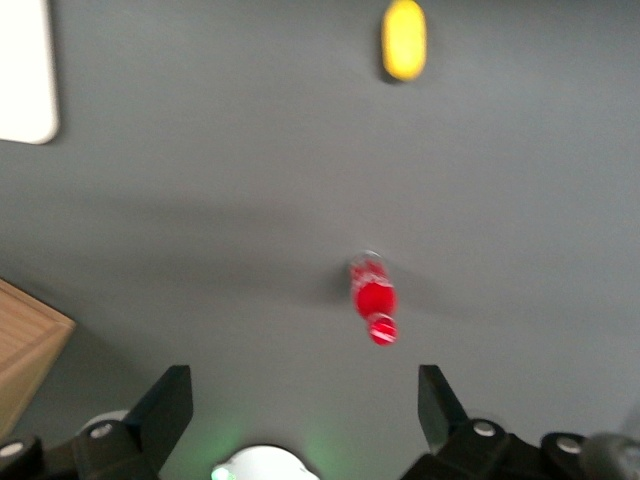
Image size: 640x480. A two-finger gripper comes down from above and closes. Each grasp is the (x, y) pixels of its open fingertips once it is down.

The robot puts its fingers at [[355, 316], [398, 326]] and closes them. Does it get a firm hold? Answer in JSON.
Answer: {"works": true}

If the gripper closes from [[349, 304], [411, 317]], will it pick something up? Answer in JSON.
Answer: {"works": true}

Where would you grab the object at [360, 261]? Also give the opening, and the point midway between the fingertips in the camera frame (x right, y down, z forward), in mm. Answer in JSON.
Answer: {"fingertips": [[356, 320], [398, 308]], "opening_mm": 48, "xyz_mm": [58, 81, 425]}

